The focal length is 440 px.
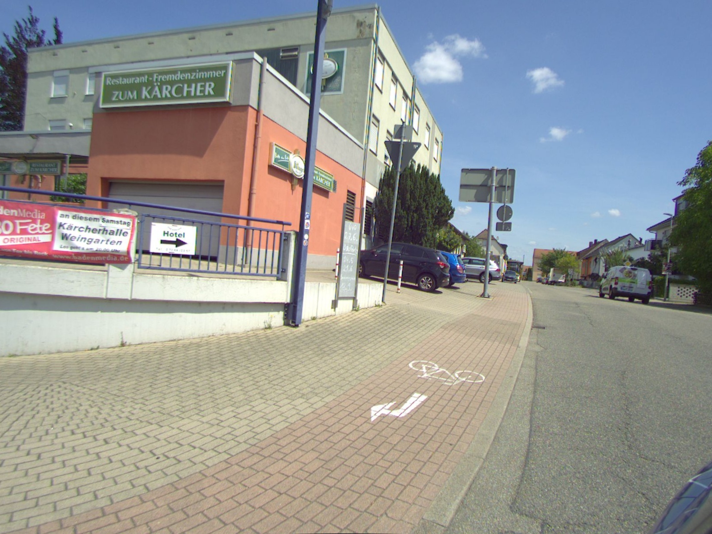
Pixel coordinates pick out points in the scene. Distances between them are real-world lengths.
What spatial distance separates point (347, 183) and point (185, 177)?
24.4 feet

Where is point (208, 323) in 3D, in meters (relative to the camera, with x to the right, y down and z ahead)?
(-2.21, 0.81, 6.61)

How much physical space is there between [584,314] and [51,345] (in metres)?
13.4

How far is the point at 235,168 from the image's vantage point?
11283 millimetres

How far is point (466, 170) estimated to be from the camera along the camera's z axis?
17182 millimetres

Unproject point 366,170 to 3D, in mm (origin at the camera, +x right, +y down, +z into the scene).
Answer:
(476, -4105, 19542)

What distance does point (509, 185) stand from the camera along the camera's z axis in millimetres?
16699

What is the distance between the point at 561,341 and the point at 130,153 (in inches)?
471

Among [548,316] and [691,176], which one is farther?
[691,176]

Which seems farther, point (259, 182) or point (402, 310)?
point (259, 182)

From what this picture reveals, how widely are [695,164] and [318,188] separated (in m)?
21.5

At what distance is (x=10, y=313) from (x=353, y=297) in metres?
5.37

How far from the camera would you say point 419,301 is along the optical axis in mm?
11673

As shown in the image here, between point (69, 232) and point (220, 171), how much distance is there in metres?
6.09

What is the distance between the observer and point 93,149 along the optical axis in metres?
13.0

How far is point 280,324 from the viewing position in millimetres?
7381

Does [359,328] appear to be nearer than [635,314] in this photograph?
Yes

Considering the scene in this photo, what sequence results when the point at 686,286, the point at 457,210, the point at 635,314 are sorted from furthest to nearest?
1. the point at 686,286
2. the point at 457,210
3. the point at 635,314

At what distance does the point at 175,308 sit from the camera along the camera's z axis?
20.9 ft

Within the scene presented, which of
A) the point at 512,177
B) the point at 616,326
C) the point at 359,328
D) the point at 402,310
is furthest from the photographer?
the point at 512,177

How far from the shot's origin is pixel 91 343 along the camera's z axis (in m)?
5.90

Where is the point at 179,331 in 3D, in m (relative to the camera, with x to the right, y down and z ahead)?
(-2.58, 0.90, 6.38)

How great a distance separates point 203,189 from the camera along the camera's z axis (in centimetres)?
1209
